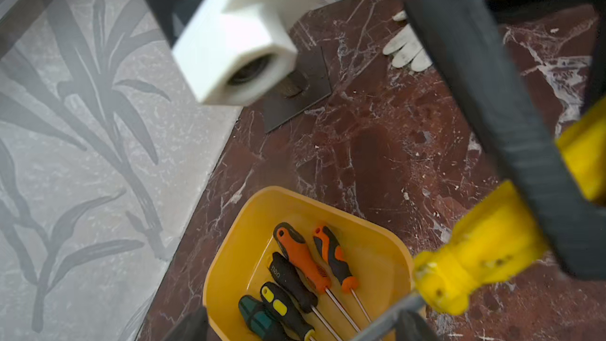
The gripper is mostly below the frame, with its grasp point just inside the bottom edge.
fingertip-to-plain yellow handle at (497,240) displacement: 2 inches right, 1 inch up, 0 inches back
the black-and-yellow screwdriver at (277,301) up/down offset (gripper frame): 9 inches down
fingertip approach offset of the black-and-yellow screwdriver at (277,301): 7 inches
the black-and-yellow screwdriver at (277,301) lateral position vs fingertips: 1 inch left
